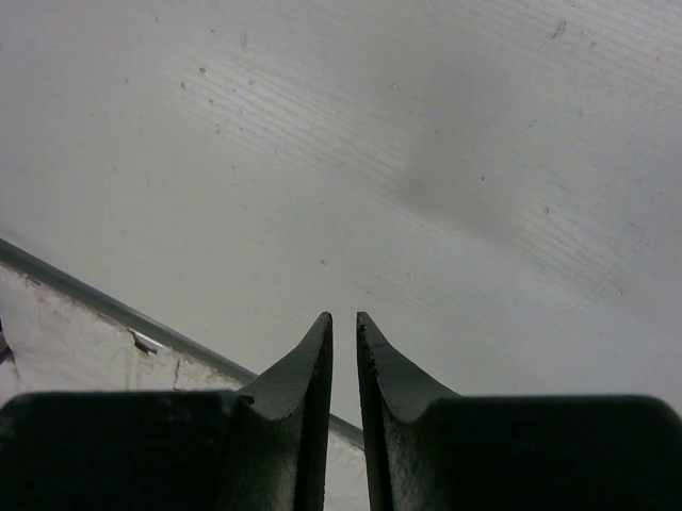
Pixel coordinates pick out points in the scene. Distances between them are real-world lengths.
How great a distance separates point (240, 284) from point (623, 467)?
25.9cm

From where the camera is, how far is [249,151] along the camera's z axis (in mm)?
230

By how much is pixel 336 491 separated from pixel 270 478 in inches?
12.38

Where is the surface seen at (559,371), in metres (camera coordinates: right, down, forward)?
(0.121, 0.062, 0.238)

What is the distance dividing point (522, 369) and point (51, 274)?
34.2 cm

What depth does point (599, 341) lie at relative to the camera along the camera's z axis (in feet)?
0.736

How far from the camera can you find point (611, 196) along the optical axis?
191 mm

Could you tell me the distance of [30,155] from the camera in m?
0.272

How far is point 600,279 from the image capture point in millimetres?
209

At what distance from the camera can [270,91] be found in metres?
0.212

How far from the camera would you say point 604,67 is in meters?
0.171

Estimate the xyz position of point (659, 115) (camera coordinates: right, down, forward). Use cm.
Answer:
(12.9, -6.1, 17.3)

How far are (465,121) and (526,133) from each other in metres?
0.028

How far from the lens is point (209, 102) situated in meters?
0.223

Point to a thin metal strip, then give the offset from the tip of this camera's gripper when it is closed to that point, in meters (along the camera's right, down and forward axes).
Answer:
[85,287], offset (-0.198, 0.002, 0.164)

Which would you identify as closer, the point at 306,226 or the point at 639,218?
the point at 639,218

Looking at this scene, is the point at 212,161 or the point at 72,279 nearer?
the point at 212,161

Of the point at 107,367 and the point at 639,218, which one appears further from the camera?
the point at 107,367
